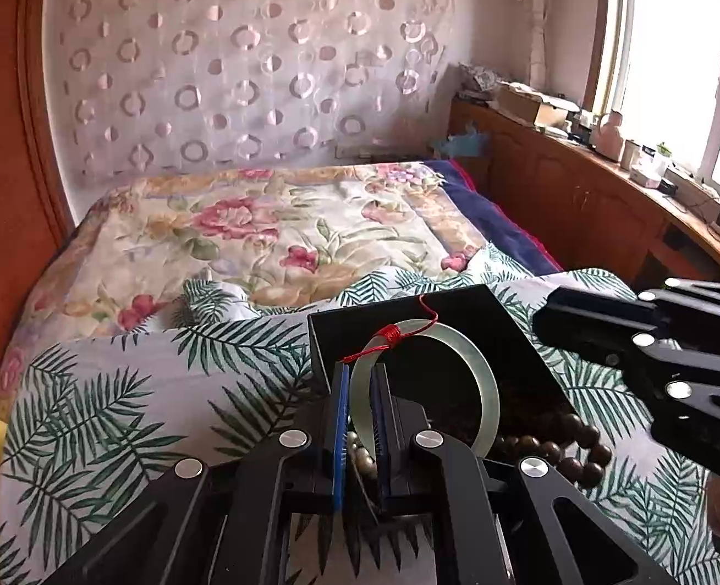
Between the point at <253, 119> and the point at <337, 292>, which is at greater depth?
The point at <253, 119>
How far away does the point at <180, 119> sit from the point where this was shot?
148cm
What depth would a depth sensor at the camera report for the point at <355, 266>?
79cm
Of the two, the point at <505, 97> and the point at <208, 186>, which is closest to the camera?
The point at <208, 186>
